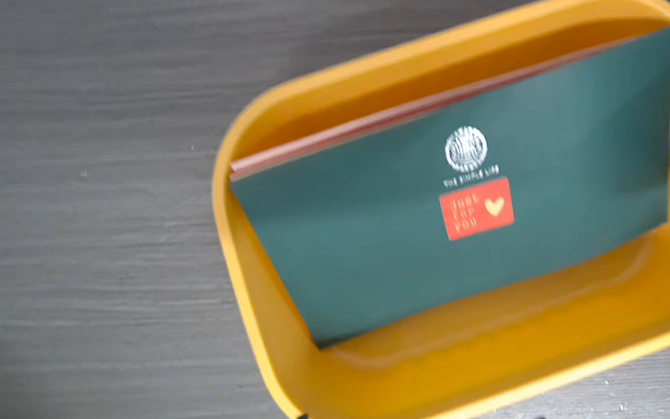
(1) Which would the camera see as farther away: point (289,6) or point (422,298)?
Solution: point (289,6)
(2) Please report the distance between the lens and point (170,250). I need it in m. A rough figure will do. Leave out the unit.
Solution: 0.29
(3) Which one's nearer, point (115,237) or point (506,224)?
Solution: point (506,224)
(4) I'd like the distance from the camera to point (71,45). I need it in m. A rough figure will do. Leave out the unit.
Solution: 0.31
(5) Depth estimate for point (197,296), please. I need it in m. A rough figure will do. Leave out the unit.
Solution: 0.29
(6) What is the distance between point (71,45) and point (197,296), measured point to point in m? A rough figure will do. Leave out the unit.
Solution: 0.17
